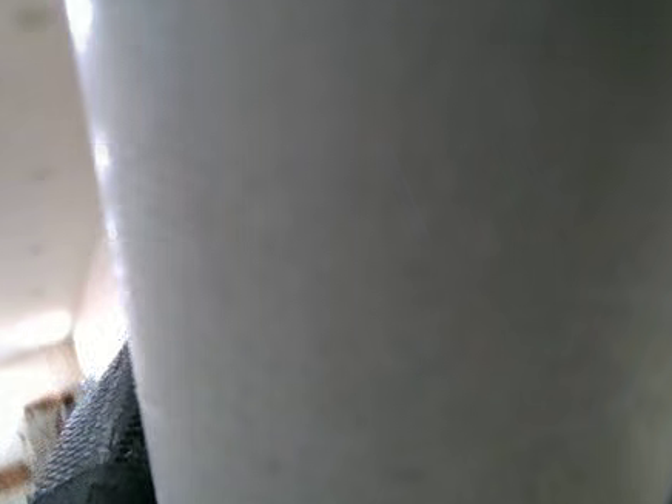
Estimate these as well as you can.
In this image, is the point at x=288, y=57 over 20 mm away from the camera? Yes or no?
yes
Range to the point at x=544, y=255?
About 46 mm from the camera.
is the point at x=620, y=145 further away than 30 mm from cam
Yes or no?
yes
depth from camera for the point at x=637, y=122
43 mm.
Tell me how far it is between the point at x=156, y=188 and the point at x=620, y=145.
Roughly 35 mm.
Estimate depth: the point at x=278, y=94.
Roughly 43 mm.
Find the distance between the point at x=156, y=188 and the camera.
It's roughly 51 mm from the lens.
